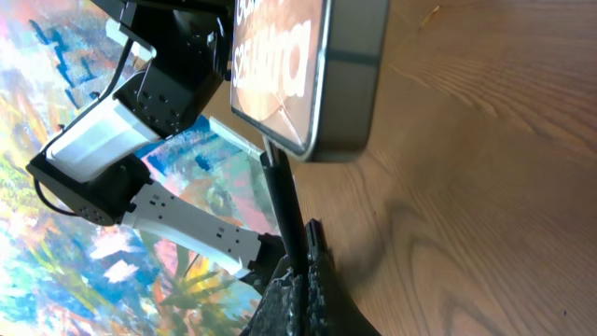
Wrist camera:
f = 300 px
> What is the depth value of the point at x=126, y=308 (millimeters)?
1352
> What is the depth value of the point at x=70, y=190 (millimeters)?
354
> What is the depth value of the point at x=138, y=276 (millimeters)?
1270
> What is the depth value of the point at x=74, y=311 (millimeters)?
1345
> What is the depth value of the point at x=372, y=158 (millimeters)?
693
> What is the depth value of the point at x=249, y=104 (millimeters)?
72
